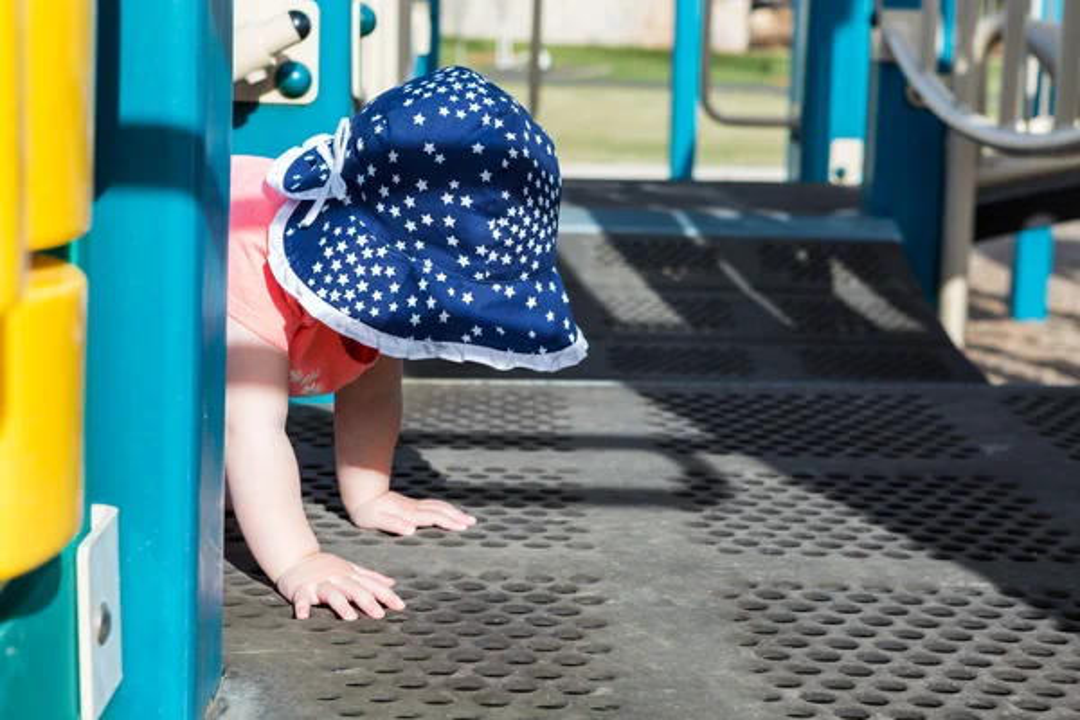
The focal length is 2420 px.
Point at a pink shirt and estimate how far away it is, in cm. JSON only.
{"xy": [274, 303], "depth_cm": 185.5}
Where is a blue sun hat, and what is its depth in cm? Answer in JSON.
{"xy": [429, 229], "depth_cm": 181.5}
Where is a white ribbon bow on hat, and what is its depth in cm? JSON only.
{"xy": [335, 171], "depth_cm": 183.2}
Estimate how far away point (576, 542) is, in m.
1.904
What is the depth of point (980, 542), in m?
1.929
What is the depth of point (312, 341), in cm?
193.1
